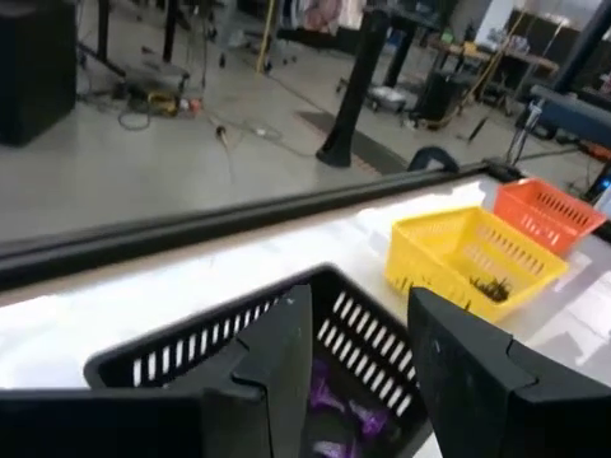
How far is pixel x=320, y=374 from me, looking through this camera?
=> 25 centimeters
Let me know the depth of pixel x=33, y=41.
=> 190 centimeters
Check whether the distance from the camera to pixel x=302, y=90 is below 900 centimeters. Yes or no?
=> yes
I'd like the distance from the camera to pixel x=217, y=98.
=> 339 centimeters
Measure the straight-line distance from pixel x=217, y=98 to pixel x=320, y=374.
=> 342 centimeters
Which lies at a shorter distance from the camera: pixel x=429, y=160 or pixel x=316, y=177?
=> pixel x=429, y=160
